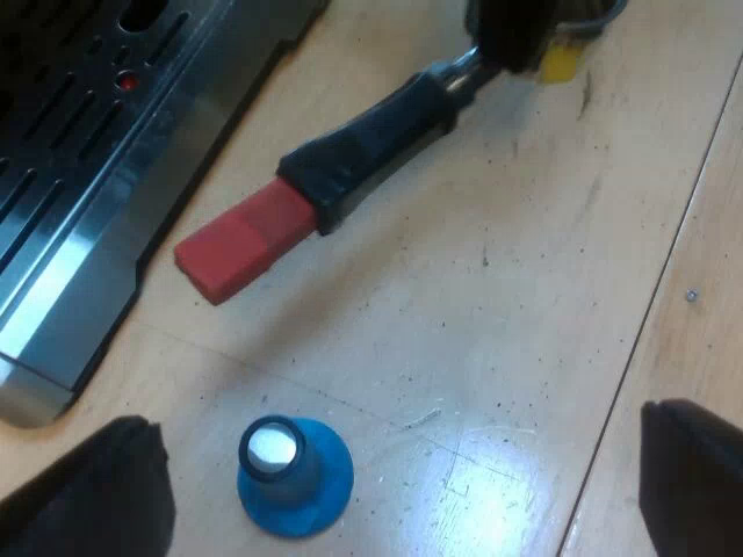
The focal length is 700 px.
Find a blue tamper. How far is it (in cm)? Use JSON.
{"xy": [296, 475], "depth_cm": 25.9}
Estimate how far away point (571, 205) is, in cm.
36.9
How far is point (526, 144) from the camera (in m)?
0.385
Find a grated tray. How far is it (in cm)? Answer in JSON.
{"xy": [45, 221], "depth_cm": 31.1}
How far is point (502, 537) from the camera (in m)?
0.304
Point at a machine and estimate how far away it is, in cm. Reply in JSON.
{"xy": [69, 175], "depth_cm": 31.9}
